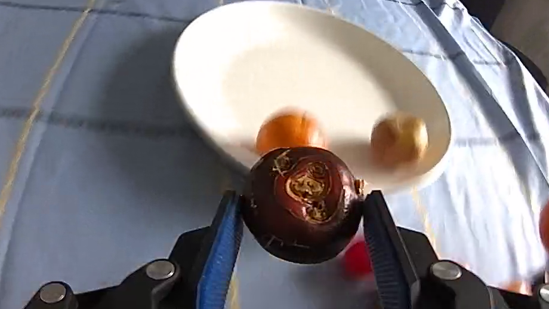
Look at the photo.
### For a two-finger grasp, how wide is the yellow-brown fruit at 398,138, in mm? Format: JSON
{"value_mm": 47}

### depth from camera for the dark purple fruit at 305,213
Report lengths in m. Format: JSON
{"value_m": 0.113}

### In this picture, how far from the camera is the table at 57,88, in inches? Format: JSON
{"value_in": 10.3}

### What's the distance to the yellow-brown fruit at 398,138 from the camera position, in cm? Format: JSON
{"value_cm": 27.6}

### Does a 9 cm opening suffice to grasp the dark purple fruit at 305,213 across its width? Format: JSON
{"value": true}

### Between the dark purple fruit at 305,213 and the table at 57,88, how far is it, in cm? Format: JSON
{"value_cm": 26.0}

